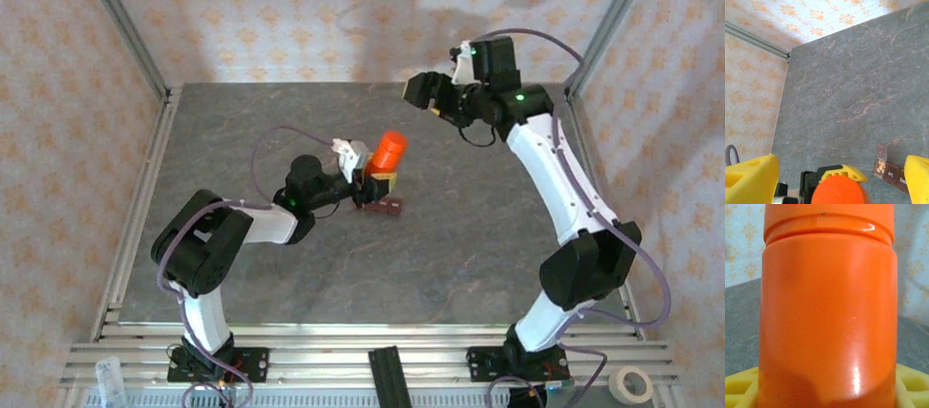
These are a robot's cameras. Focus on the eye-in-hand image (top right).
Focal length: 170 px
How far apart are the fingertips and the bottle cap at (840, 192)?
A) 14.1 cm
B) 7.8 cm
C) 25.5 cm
B)

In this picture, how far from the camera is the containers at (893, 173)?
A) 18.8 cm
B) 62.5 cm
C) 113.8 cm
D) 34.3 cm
D)

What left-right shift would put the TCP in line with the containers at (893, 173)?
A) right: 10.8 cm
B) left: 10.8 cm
A)

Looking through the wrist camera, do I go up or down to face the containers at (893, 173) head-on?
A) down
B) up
A)

